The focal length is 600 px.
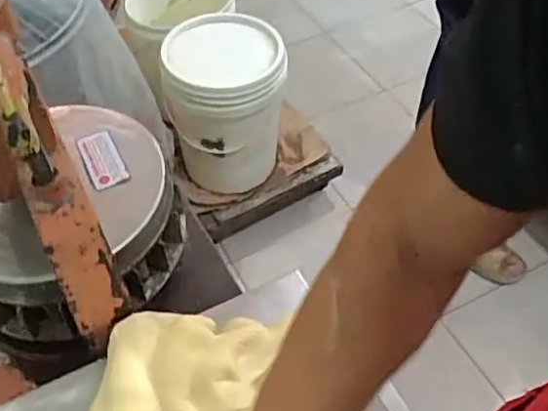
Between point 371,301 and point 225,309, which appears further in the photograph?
point 225,309

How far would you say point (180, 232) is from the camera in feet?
2.73

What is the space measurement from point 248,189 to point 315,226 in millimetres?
231

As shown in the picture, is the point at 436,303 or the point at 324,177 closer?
the point at 436,303

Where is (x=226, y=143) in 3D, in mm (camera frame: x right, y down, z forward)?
(-121, -158, 1497)

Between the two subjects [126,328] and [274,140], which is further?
[274,140]

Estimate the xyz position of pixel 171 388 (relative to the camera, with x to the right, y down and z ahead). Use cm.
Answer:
(-9.3, 16.2, 54.1)

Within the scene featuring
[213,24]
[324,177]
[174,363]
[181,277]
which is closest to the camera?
[174,363]

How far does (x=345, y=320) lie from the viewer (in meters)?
0.40

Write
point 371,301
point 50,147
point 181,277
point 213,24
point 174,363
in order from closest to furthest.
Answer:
point 371,301, point 174,363, point 50,147, point 181,277, point 213,24

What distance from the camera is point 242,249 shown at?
1.69 m

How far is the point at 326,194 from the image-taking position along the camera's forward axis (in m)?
1.78

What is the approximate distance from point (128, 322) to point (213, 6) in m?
1.44

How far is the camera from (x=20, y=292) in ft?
2.17

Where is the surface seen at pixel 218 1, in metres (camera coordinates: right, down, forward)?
(-0.176, -0.644, 1.851)

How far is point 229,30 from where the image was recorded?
148.7cm

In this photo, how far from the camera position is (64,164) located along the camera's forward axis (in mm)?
641

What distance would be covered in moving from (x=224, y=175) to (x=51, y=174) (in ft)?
3.30

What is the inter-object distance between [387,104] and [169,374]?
1642 mm

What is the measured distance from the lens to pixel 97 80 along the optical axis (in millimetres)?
1205

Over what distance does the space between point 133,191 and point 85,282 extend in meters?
0.16

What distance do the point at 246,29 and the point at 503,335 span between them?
0.96m

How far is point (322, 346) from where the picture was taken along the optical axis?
40.2cm
